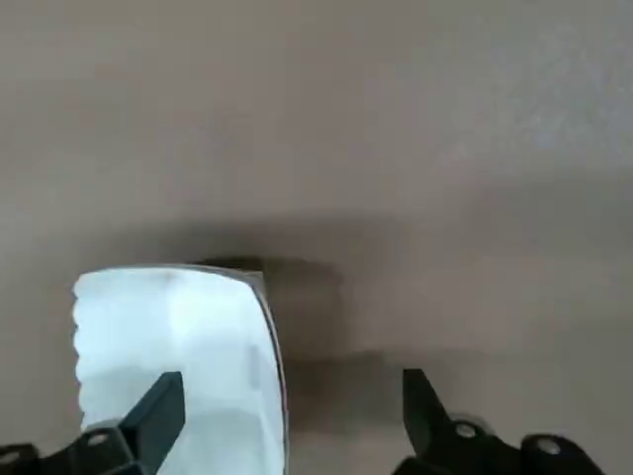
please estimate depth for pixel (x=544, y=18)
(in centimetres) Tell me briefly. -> 14.0 centimetres.
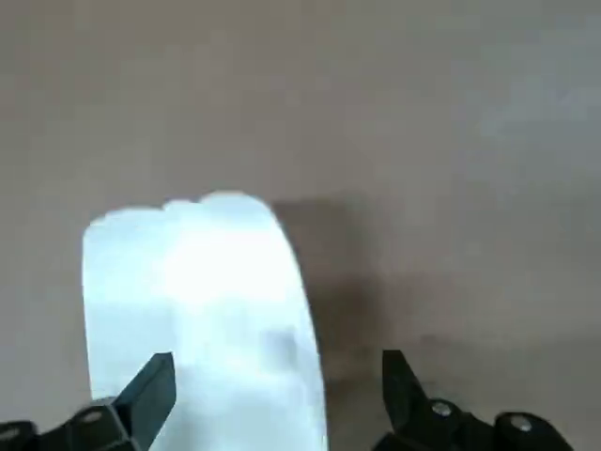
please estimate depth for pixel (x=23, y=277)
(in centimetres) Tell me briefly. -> 23.1 centimetres.
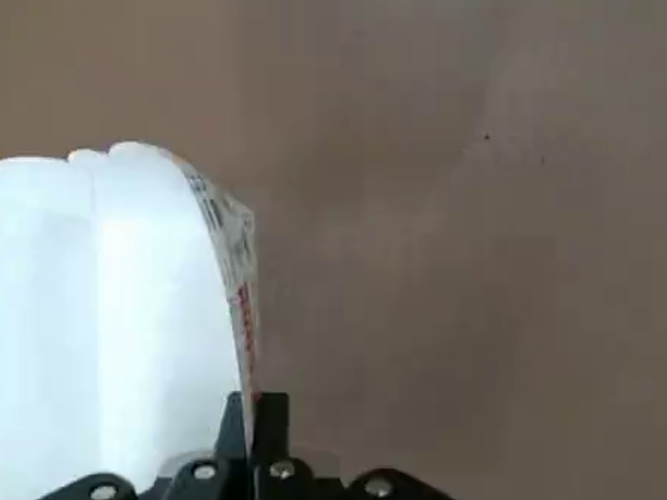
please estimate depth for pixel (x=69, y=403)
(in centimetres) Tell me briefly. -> 19.0 centimetres.
